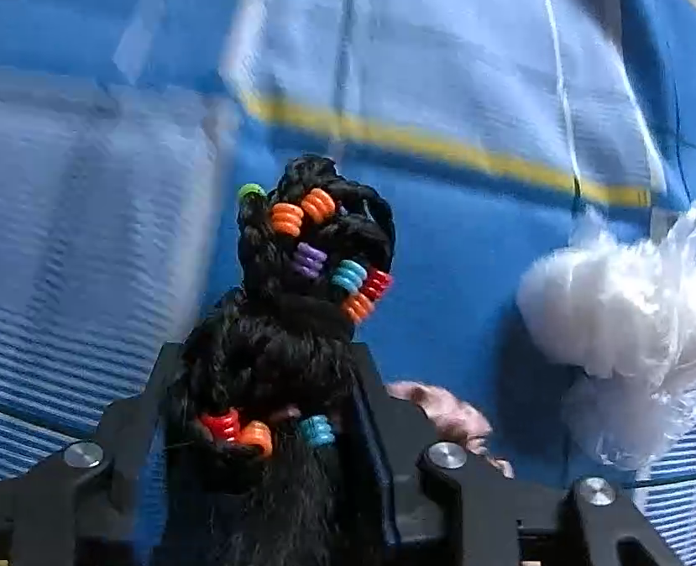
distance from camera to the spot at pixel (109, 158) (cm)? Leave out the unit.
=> 14.2
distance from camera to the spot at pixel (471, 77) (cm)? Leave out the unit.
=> 18.2
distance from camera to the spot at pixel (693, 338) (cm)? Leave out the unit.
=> 13.6
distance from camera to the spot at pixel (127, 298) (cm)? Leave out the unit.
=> 13.4
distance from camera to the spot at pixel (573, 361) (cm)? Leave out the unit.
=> 14.4
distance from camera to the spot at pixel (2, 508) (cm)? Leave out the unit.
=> 6.2
